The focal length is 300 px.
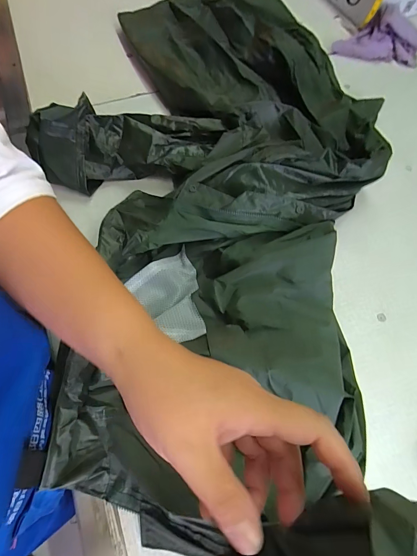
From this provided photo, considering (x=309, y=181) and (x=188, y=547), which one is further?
(x=309, y=181)

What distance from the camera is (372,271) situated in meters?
0.53

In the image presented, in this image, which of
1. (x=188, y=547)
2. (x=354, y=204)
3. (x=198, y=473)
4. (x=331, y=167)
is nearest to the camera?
(x=198, y=473)

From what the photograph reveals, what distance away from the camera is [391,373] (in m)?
0.46

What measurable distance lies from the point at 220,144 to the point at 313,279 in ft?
0.90

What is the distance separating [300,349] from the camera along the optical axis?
1.176 ft

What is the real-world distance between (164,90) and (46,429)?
25.41 inches

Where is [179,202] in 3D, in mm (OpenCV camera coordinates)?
(-47, -122, 479)

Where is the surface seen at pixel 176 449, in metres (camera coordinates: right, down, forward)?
(-0.016, 0.083, 0.145)

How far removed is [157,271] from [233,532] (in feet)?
1.18

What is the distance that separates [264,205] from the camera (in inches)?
18.68

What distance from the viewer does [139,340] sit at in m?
0.18

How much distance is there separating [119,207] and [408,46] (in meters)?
0.88

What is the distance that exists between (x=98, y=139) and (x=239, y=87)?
37.1cm

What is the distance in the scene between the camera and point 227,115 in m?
0.55

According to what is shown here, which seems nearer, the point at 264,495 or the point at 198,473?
the point at 198,473

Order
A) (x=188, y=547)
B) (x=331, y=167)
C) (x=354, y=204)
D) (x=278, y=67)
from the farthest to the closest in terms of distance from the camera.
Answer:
(x=278, y=67) > (x=354, y=204) > (x=331, y=167) > (x=188, y=547)

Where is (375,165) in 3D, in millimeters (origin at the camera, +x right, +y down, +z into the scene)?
(271, -185, 505)

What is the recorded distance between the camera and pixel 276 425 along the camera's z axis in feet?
0.52

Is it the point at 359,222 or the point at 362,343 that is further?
the point at 359,222

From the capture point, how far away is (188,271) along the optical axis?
482mm

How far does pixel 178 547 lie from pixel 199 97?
695 millimetres

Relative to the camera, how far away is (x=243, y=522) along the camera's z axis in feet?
0.47
